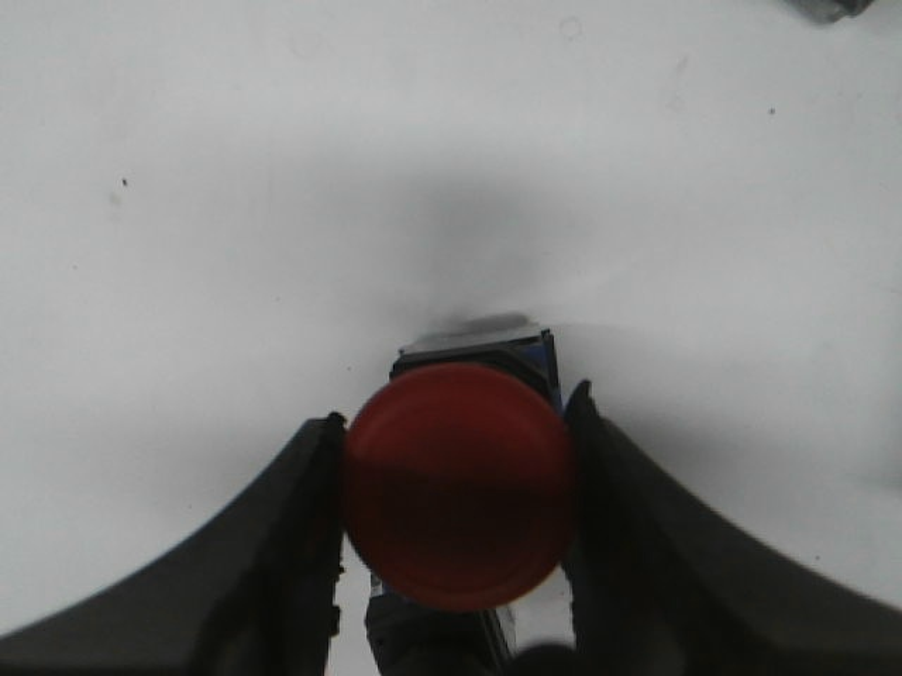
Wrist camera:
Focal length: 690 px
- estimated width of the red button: 3.7cm
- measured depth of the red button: 10.9cm
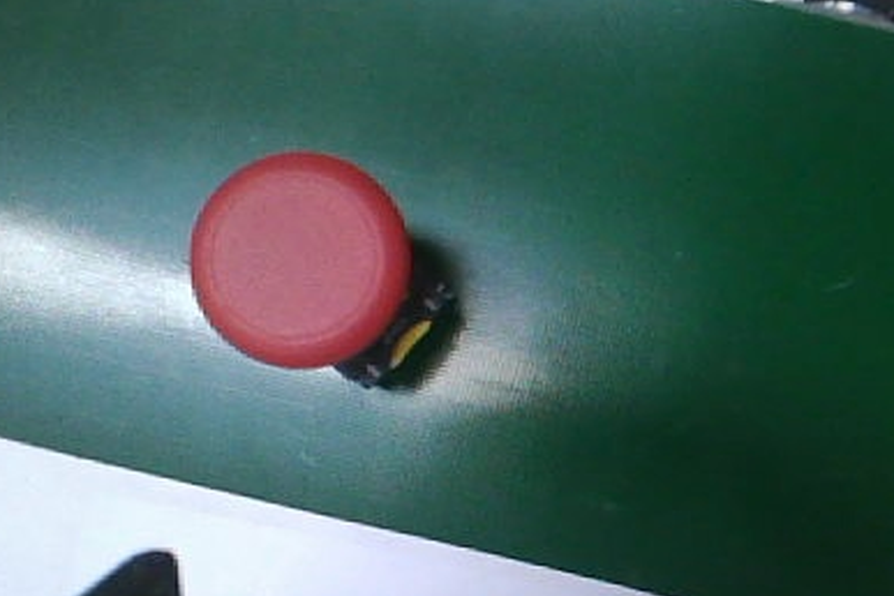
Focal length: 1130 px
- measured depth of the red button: 19.1cm
